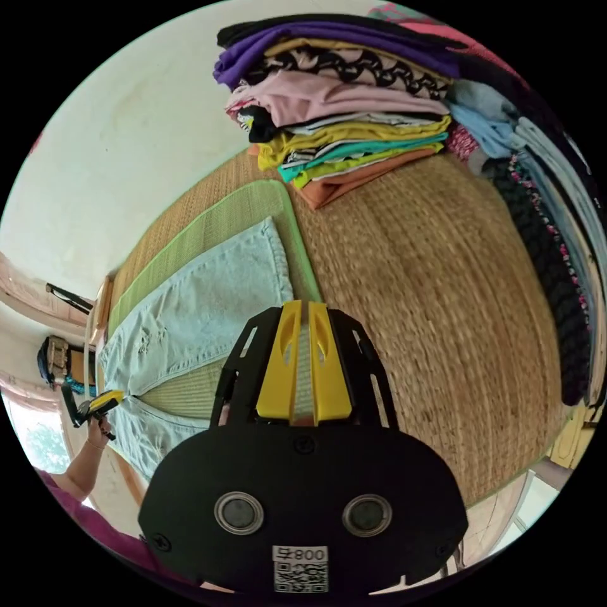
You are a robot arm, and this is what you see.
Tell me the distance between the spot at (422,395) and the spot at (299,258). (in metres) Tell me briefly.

About 0.28 metres.

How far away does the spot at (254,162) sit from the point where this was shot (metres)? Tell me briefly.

The camera is 0.46 metres from the spot at (254,162).

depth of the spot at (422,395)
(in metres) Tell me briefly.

0.18 metres from the camera.

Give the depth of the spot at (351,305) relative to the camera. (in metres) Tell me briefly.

The camera is 0.25 metres from the spot at (351,305).

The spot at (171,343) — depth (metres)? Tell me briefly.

It's roughly 0.37 metres from the lens.

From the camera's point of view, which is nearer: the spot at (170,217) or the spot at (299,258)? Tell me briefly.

The spot at (299,258), it seems.

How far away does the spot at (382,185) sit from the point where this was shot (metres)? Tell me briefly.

About 0.28 metres from the camera.

